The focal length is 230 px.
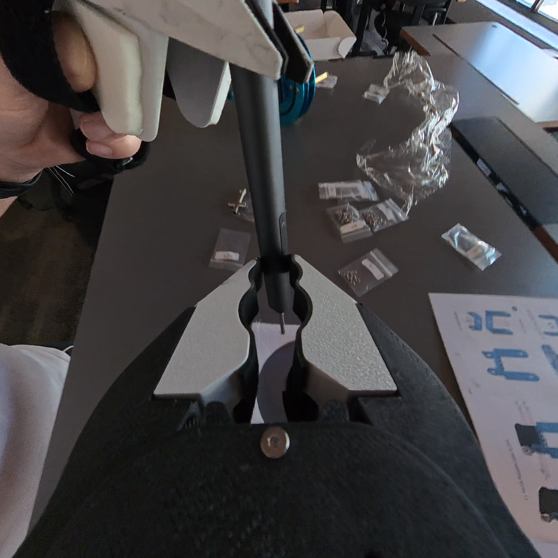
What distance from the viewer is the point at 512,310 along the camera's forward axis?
0.27 meters

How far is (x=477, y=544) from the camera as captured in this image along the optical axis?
38mm

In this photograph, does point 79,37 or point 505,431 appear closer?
point 79,37

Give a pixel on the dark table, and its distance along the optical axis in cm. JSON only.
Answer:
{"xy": [169, 211], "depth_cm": 33.1}

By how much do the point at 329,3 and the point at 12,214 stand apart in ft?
17.29

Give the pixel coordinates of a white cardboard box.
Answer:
[320, 33]

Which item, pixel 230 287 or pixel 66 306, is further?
pixel 66 306

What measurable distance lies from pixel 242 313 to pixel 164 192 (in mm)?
330

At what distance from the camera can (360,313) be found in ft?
0.30

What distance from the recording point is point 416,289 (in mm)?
279

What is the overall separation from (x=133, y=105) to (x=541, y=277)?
1.418ft

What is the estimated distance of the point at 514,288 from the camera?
0.919 ft

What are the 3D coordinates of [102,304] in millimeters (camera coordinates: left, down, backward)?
(200, 29, -266)

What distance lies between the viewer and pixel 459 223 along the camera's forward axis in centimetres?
32.7

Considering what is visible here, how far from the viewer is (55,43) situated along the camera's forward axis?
0.08 meters

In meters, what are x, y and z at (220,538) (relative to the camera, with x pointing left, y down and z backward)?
(0.010, 0.043, -0.038)

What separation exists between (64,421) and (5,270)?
6.568 ft

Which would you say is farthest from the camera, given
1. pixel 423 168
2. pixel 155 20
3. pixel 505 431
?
pixel 423 168

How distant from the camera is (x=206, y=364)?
0.234 ft
